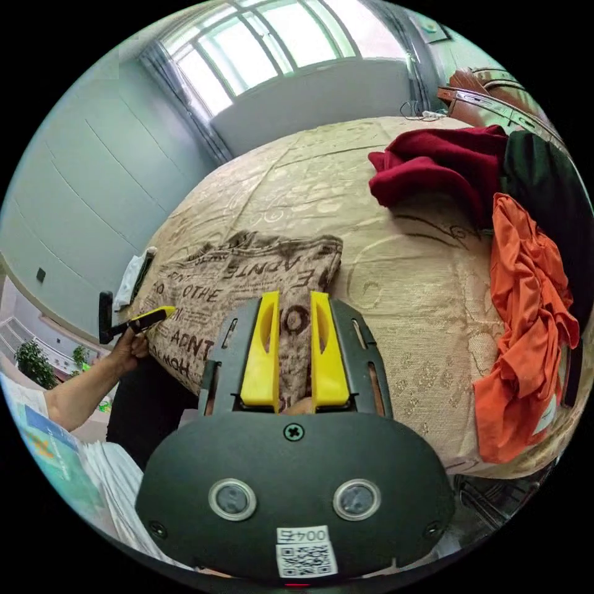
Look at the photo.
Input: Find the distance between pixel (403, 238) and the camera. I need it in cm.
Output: 31.5 cm
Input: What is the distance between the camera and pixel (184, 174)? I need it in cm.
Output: 182.3 cm
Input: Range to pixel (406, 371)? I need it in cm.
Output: 20.8 cm
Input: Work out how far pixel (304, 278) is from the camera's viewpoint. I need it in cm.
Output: 29.8 cm
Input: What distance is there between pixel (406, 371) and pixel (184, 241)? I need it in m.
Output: 1.058 m
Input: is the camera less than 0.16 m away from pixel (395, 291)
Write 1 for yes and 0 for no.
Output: 0
